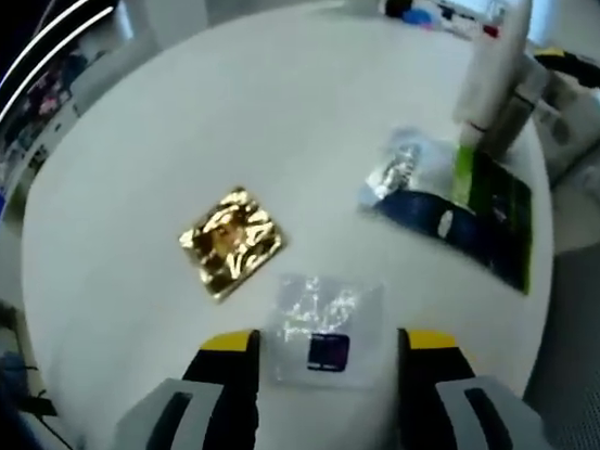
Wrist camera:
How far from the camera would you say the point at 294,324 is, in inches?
4.8 in
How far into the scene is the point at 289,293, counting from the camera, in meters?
0.133 m
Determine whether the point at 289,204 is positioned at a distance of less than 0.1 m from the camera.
no
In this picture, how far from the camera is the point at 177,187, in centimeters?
18.5 cm
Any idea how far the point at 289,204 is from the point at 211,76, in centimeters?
31.2 cm
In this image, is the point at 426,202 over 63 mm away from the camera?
yes
